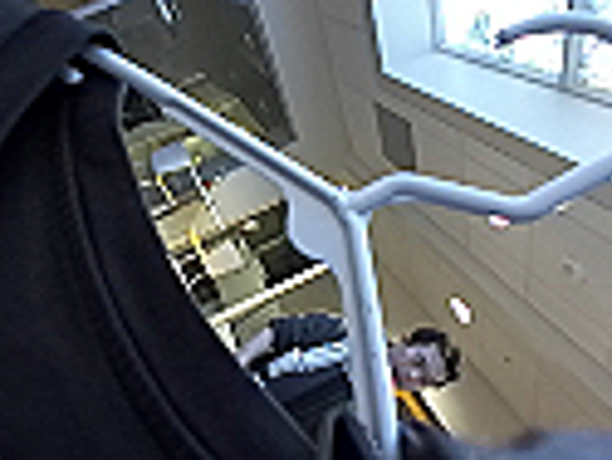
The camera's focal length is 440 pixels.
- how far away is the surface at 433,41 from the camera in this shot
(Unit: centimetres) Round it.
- 368 centimetres
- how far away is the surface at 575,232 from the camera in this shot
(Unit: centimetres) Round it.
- 238 centimetres
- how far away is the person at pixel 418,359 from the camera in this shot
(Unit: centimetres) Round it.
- 161 centimetres
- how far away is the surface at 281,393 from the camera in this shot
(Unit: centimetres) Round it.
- 132 centimetres
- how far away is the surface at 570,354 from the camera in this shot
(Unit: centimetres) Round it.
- 269 centimetres
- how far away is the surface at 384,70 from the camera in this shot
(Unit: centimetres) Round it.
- 373 centimetres
